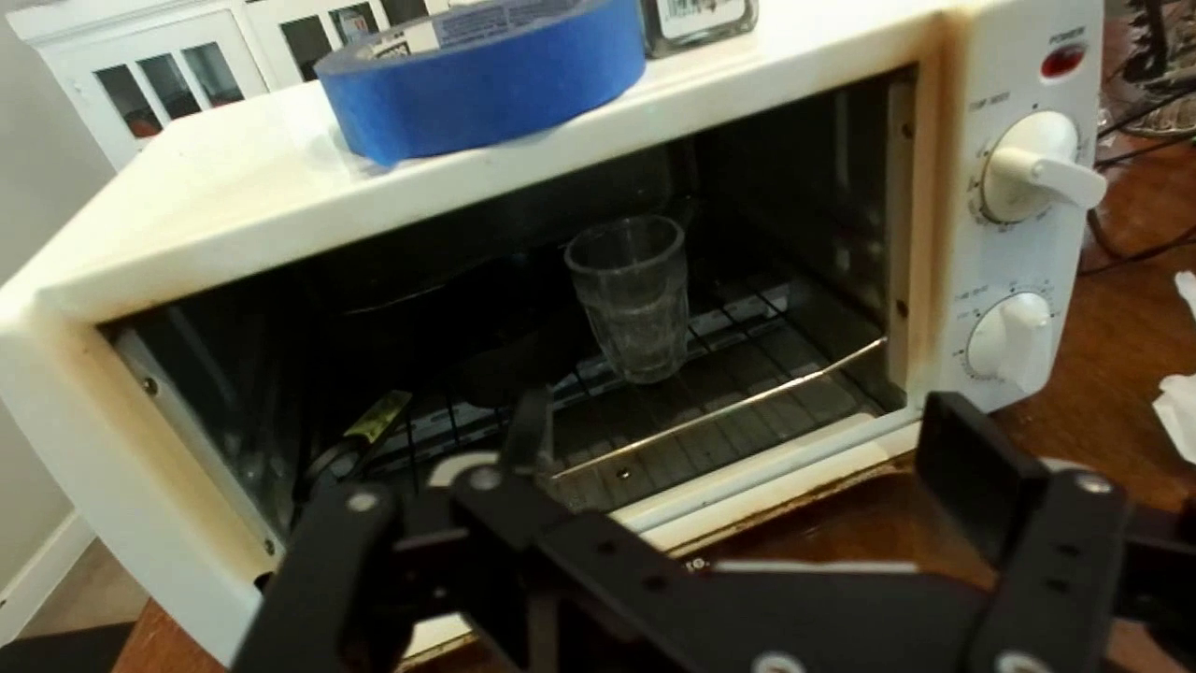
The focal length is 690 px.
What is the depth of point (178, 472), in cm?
21.2
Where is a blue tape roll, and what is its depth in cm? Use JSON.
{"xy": [475, 76], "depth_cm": 18.7}
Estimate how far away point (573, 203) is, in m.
0.453
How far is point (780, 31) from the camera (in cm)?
23.3
